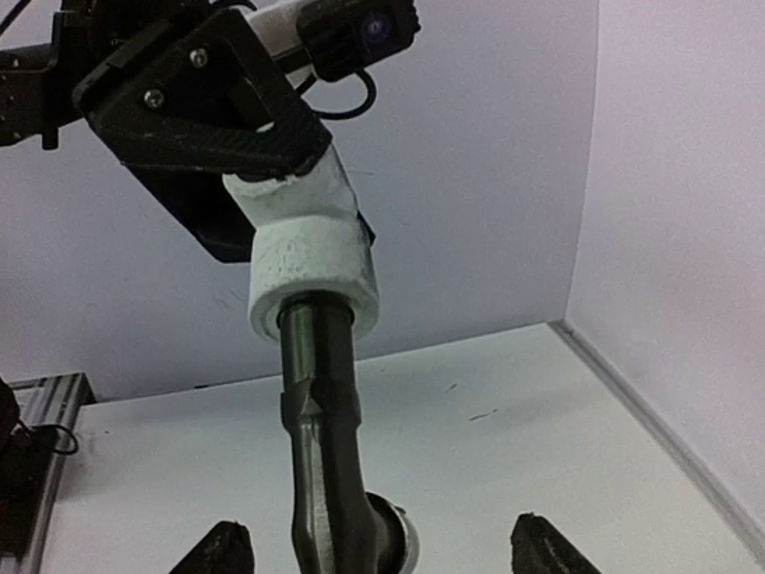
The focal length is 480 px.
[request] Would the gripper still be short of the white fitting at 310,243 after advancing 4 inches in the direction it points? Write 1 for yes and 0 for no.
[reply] 0
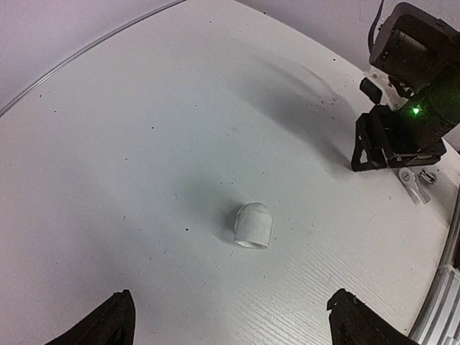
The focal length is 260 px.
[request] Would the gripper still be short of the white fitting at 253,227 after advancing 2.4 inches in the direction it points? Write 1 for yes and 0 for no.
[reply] 1
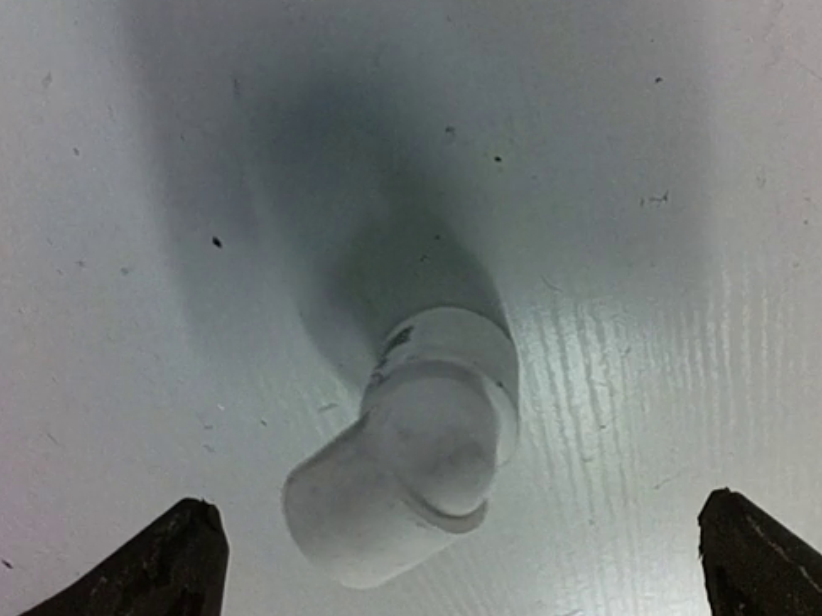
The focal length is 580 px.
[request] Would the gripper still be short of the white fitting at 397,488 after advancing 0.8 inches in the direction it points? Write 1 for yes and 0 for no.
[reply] 0
